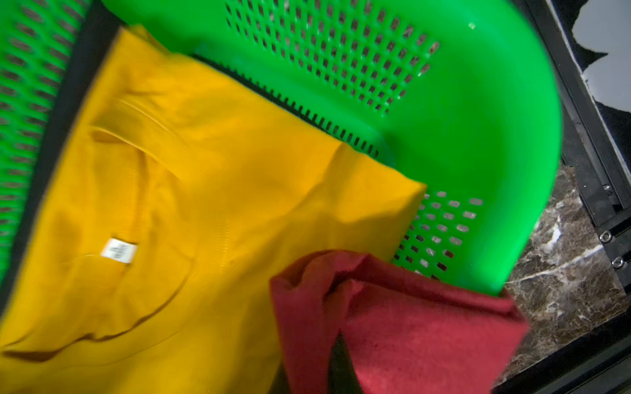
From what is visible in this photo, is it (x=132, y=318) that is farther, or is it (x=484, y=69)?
(x=132, y=318)

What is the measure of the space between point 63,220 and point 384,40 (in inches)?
8.62

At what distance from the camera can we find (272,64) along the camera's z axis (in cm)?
16.0

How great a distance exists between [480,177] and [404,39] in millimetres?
74

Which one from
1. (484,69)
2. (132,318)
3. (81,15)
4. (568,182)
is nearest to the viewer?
(484,69)

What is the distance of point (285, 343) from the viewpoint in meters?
0.072

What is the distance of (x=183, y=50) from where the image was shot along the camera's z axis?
0.551 feet

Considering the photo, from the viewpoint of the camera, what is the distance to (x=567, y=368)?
212 millimetres

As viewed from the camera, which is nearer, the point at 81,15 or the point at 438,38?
the point at 438,38

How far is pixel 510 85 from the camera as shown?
0.093 meters

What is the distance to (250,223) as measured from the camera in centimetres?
15.0

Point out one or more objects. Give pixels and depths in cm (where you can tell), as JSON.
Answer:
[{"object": "green basket", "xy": [478, 102], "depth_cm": 10.4}, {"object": "mustard yellow folded t-shirt", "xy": [205, 205], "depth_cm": 15.0}, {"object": "red t-shirt", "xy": [409, 333]}]

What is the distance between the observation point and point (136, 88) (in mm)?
142

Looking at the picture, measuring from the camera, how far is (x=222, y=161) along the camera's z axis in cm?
14.8

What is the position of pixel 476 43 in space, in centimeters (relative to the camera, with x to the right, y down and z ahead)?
(6.9, -6.2, 9.3)

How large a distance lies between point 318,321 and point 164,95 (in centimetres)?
15.6

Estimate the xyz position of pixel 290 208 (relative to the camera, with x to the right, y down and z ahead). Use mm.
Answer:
(-15, 5, 153)

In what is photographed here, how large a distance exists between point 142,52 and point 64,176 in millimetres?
89
